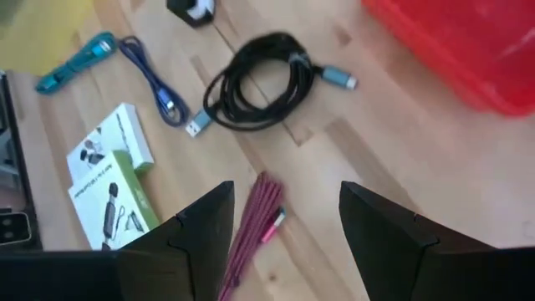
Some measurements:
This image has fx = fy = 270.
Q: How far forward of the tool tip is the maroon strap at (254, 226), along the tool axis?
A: 9.4 cm
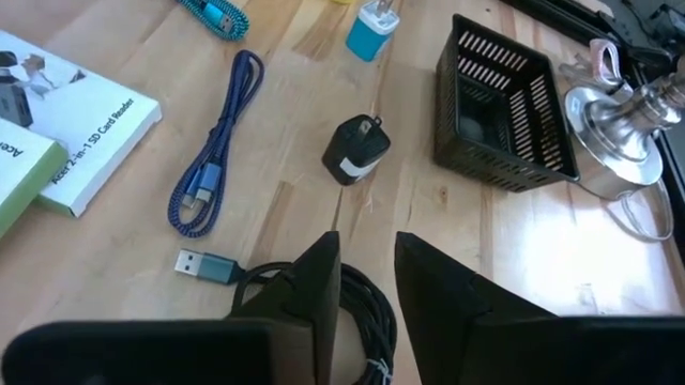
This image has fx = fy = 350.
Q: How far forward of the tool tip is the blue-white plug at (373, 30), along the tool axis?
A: 24.1 cm
